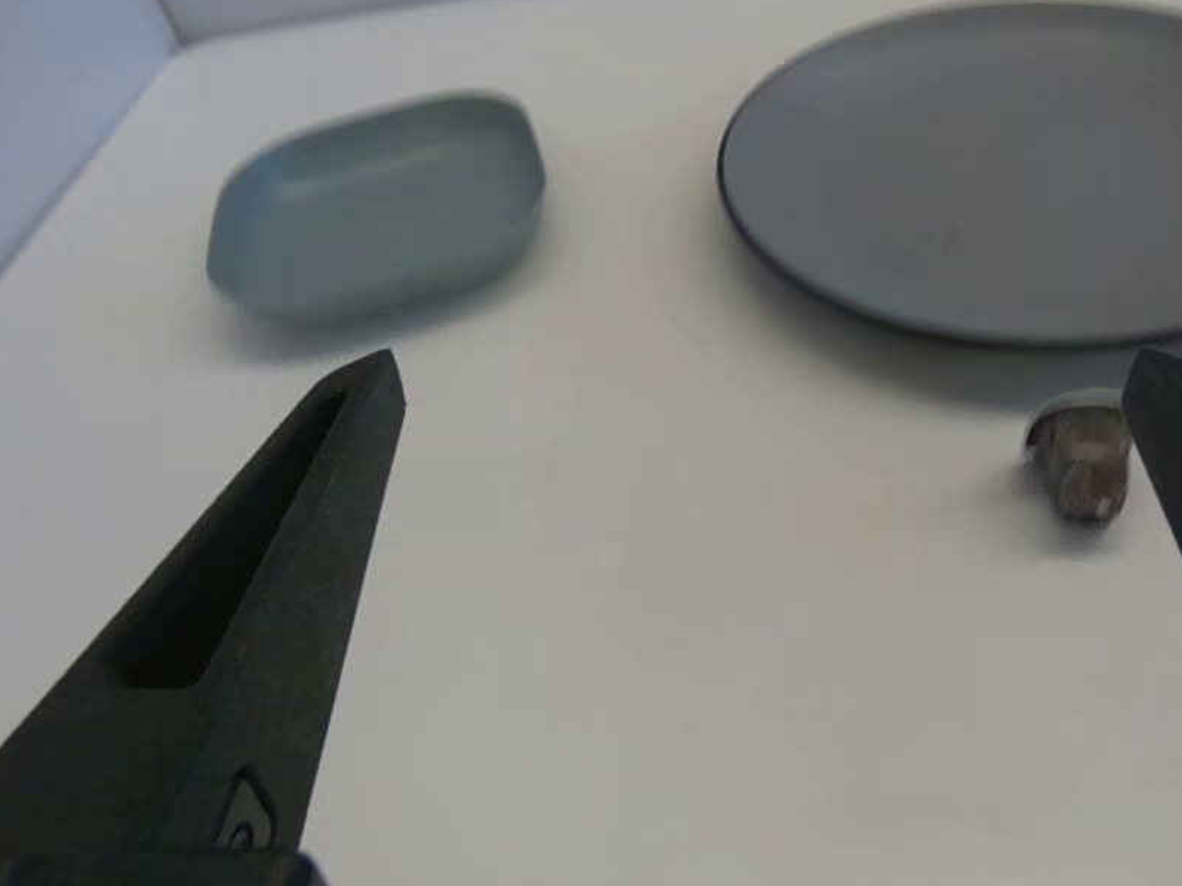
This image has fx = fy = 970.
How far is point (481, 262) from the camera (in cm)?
35.3
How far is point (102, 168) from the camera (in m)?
0.482
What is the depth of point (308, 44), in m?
0.556
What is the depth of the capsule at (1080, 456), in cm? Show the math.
True size ~ 3.5 cm
Endpoints: (1064, 394), (1099, 526)
Apparent size = sqrt((1099 - 1064)**2 + (526 - 394)**2) = 137 px
Distance = focal length * true size / apparent size = 970 * 3.5 / 137 = 24.8 cm
